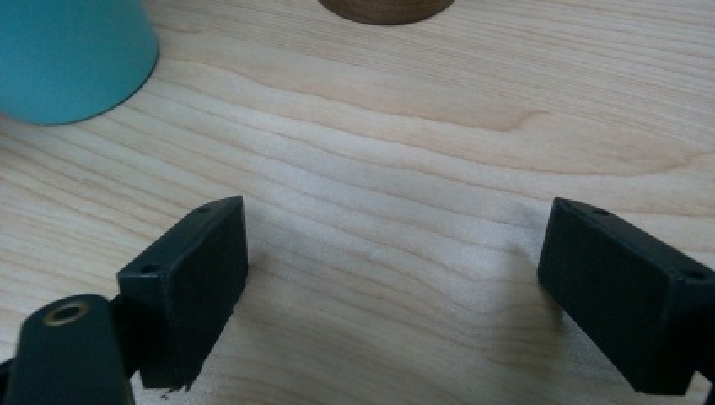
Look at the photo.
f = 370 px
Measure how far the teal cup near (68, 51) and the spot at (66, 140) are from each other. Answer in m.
0.030 m

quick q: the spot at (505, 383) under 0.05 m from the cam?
no

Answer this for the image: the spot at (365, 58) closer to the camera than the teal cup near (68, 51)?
no

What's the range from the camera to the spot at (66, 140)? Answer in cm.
12.3 cm

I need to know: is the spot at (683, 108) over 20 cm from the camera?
no

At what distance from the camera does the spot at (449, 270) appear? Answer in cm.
10.1 cm

